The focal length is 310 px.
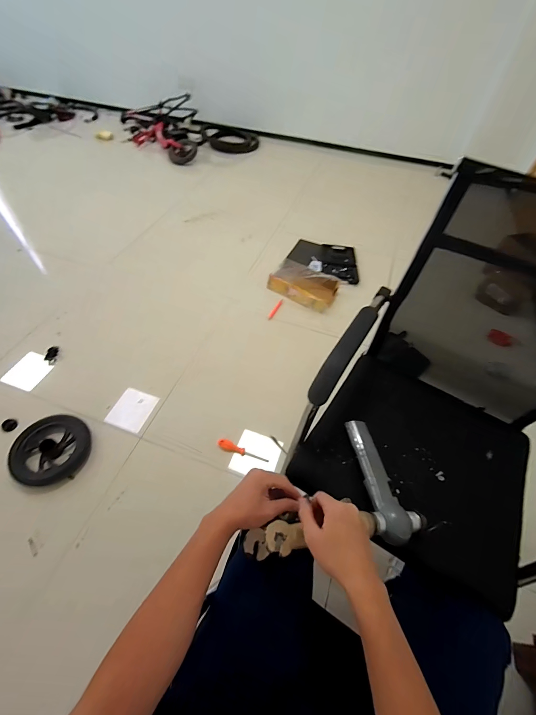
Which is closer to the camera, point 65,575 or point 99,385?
point 65,575

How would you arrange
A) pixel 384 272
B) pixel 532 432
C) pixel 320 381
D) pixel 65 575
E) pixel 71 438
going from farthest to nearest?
pixel 384 272, pixel 532 432, pixel 71 438, pixel 65 575, pixel 320 381

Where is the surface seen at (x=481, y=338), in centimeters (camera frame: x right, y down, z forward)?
(109.3, -9.6, 161.1)

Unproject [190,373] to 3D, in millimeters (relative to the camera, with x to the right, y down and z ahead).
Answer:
(-334, 67, 1352)

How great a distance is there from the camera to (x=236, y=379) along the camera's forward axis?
1.31 metres

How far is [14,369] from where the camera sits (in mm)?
1319

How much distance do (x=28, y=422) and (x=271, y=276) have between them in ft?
4.21

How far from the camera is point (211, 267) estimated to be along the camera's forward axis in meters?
1.79

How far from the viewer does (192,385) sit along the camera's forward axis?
52.26 inches

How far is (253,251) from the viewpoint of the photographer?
6.494ft

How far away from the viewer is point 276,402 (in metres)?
1.32

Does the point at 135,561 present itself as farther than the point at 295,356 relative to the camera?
No

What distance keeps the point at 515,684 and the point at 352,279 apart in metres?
1.66

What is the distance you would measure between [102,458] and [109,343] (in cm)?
56.0

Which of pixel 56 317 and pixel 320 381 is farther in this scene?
pixel 56 317

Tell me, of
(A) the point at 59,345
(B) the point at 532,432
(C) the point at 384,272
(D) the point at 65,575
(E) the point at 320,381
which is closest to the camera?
(E) the point at 320,381

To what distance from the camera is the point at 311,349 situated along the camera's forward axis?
1.46 m

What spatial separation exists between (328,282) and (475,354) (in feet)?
2.71

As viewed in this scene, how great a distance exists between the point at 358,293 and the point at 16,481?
1700mm

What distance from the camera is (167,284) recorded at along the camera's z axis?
5.132 feet

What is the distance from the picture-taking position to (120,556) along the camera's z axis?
1009 mm

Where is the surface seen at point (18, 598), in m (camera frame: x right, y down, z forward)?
(-0.711, 0.687, 0.896)

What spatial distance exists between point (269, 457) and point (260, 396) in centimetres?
26.0
